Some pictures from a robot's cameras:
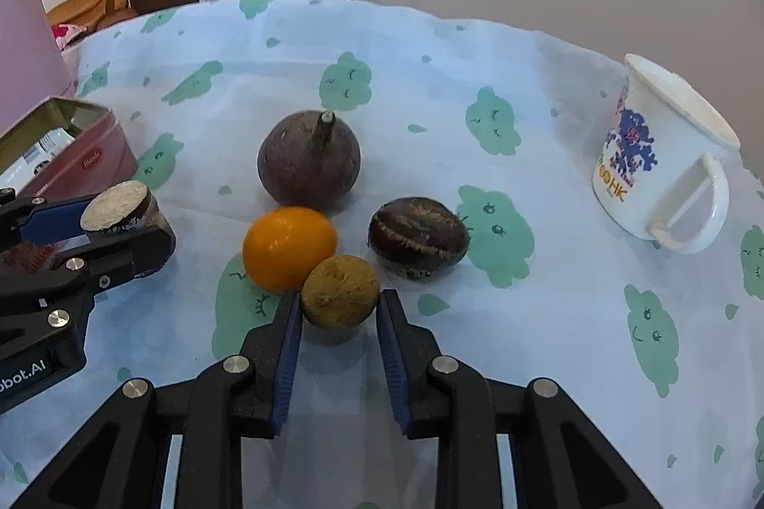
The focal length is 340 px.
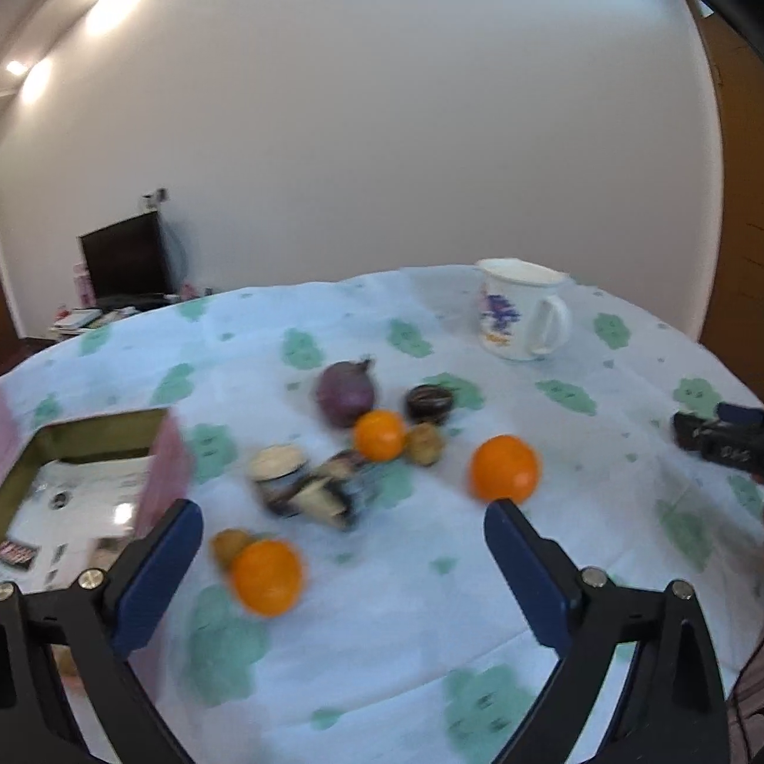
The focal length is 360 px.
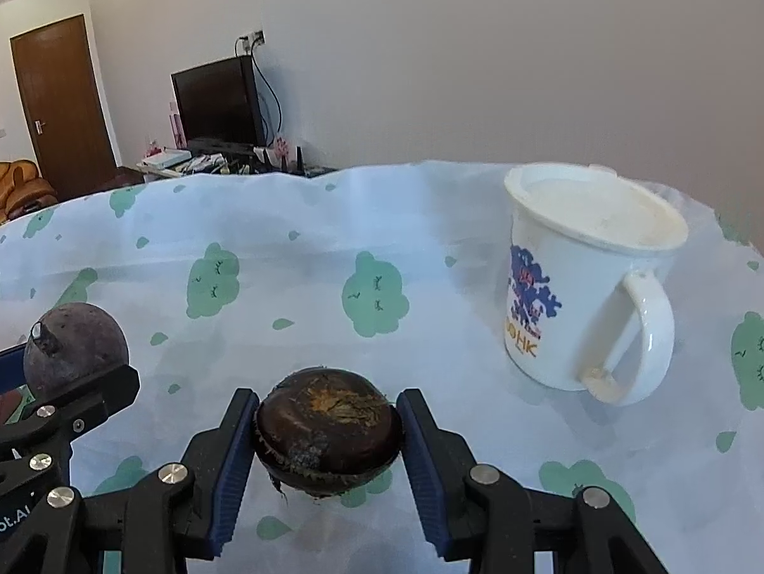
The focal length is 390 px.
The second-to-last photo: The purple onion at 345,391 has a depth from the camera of 26 centimeters.
